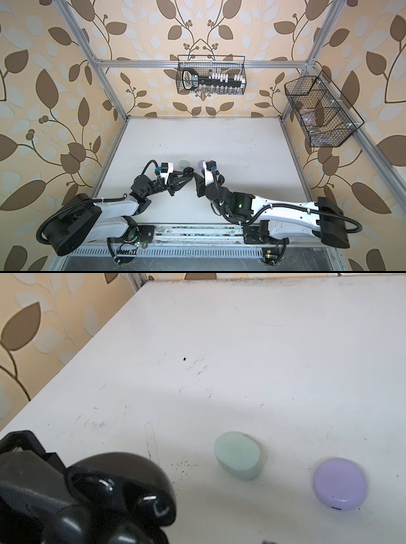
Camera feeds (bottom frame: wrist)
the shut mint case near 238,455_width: 6.1 centimeters.
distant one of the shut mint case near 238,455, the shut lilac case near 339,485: The shut mint case.
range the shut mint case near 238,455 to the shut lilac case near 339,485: 10.6 centimeters.
